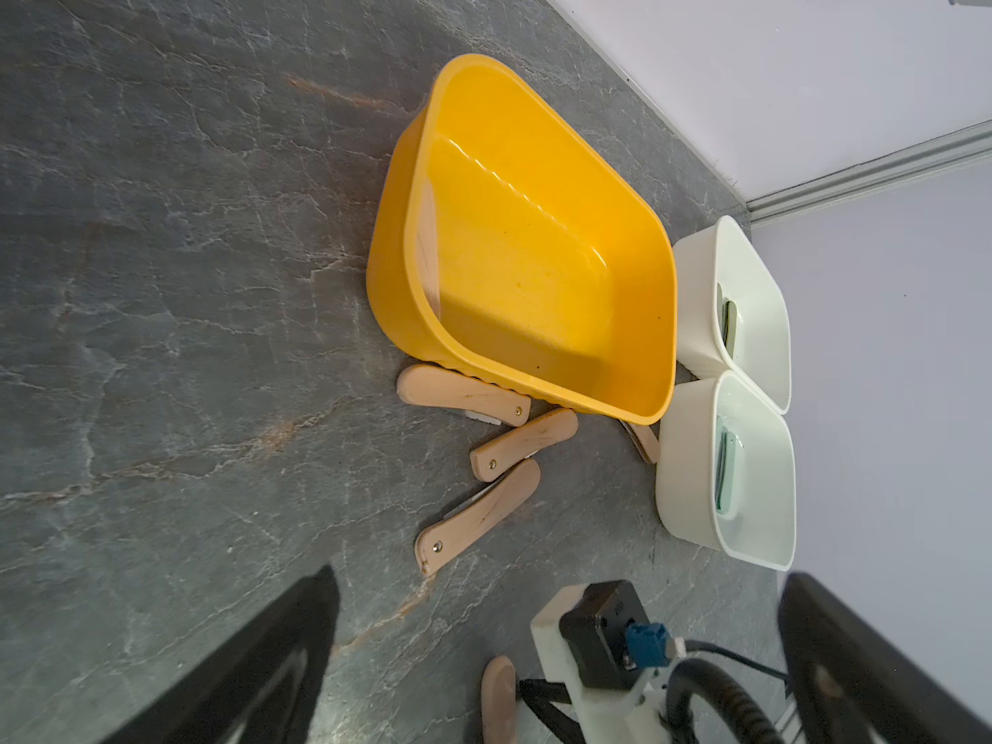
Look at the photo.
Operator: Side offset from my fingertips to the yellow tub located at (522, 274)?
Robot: Left: 1.5 cm.
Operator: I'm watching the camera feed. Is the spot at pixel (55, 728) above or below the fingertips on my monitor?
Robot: Below.
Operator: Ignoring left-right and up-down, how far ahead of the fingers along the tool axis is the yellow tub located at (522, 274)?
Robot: 26.7 cm.
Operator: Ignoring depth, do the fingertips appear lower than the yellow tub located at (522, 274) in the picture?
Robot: Yes.
